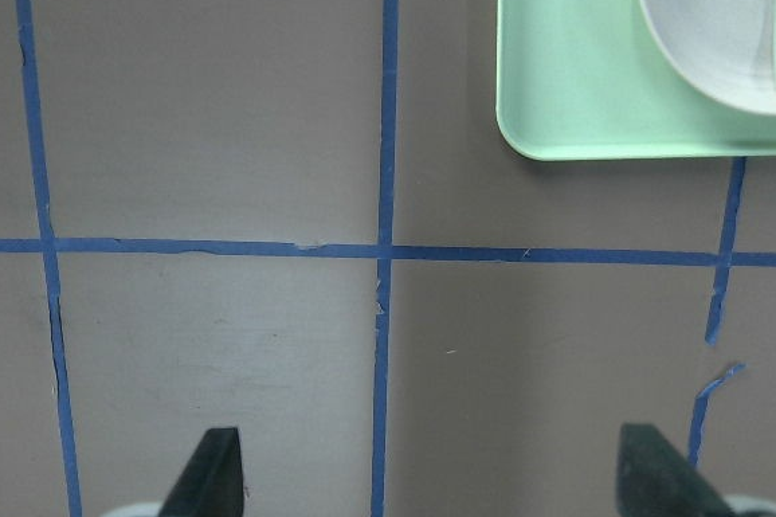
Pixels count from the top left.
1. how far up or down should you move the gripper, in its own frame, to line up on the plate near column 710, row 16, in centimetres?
up by 15.9 cm
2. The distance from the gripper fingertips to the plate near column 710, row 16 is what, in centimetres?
37.8 cm
